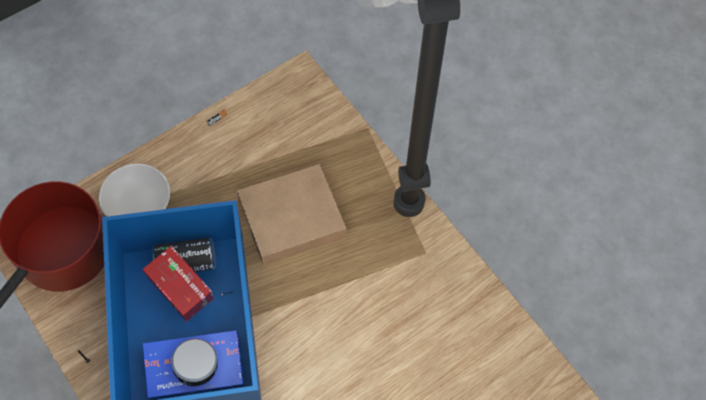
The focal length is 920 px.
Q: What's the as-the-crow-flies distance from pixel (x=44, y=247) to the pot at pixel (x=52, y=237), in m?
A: 0.03 metres.
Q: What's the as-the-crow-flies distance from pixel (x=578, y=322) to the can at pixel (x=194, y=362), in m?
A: 1.26 metres.
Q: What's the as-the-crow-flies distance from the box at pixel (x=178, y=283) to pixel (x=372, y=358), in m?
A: 0.42 metres.
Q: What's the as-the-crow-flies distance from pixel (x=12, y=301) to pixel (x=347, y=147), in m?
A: 1.11 metres.
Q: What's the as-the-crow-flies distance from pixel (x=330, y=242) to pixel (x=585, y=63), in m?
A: 1.37 metres.
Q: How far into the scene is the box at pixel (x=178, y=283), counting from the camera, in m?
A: 1.75 metres.
